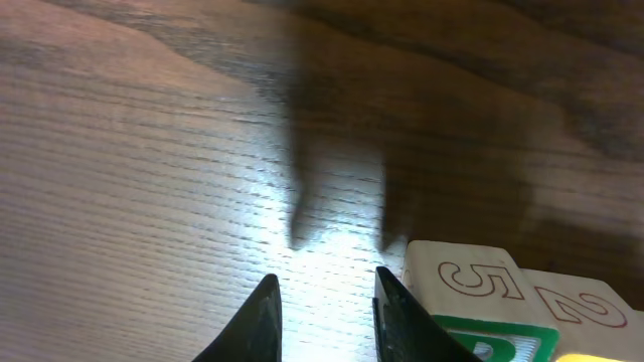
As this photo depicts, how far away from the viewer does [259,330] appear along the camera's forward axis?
67mm

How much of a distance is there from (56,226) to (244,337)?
0.099 meters

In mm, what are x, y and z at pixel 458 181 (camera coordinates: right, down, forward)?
(40, 1, 92)

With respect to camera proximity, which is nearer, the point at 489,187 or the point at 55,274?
the point at 489,187

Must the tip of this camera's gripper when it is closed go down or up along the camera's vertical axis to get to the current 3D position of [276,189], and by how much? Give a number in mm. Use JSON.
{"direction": "up", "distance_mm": 32}

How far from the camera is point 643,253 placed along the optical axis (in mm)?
94

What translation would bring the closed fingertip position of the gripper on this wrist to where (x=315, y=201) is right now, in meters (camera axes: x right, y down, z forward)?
(-0.001, -0.028, 0.006)

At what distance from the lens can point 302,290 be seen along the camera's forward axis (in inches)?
4.54

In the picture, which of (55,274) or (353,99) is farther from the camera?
(55,274)

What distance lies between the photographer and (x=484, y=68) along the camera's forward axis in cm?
8.0

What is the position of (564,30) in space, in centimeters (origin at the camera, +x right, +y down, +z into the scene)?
(5.7, -3.4, 7.5)

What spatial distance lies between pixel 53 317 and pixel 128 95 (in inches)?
4.39

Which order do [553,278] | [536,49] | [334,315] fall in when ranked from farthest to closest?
[334,315] → [553,278] → [536,49]

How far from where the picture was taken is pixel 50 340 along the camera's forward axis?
14.5 cm

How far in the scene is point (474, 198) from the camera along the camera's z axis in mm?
94

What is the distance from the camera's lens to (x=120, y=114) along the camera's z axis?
0.317 feet

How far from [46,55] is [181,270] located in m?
0.079

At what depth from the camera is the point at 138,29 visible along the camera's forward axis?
8.6cm

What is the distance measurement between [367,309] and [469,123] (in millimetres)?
71

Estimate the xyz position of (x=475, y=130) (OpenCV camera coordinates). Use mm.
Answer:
(41, -13, 86)

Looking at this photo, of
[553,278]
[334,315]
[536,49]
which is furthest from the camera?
[334,315]

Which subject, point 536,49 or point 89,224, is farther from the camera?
point 89,224

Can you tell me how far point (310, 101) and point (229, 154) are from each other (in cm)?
2.9

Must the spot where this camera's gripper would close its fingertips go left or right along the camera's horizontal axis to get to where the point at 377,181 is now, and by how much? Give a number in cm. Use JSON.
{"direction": "right", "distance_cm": 1.7}

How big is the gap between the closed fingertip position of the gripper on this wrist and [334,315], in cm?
2.8

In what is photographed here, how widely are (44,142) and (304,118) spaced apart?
0.280ft

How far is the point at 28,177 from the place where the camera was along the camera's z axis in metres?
0.110
